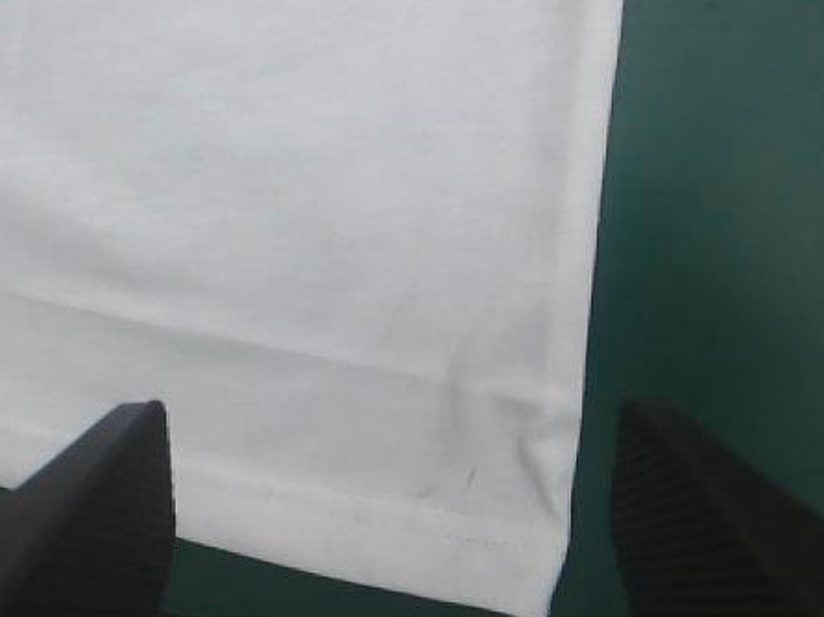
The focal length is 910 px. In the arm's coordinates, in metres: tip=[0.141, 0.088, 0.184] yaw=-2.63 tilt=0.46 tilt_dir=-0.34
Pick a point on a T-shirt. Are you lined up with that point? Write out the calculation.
T-shirt: pixel (215, 122)
Where the gripper would land: (511, 350)
Offset right in the image ≈ -0.079 m
Offset up in the image ≈ 0.056 m
Image right, in the arm's axes = (cos(yaw), sin(yaw)) = (cos(-2.63), sin(-2.63)) = (-0.872, -0.490)
Image up, in the arm's axes = (-sin(yaw), cos(yaw)) = (0.490, -0.872)
Move = offset right · image right + offset up · image up = -0.079 · (-0.872, -0.490) + 0.056 · (0.490, -0.872) = (0.096, -0.010) m
Goal = tip + move = (0.141, 0.088) + (0.096, -0.010) = (0.237, 0.078) m
Length of the move = √(0.096² + (-0.010)²) = 0.097 m
Lined up (within 0.02 m)? 0.097 ≥ 0.02, so no
